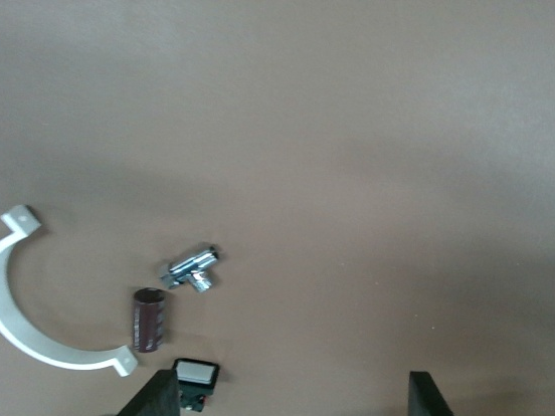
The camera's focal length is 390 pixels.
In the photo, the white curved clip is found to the left of the gripper.
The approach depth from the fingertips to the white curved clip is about twenty-three centimetres.
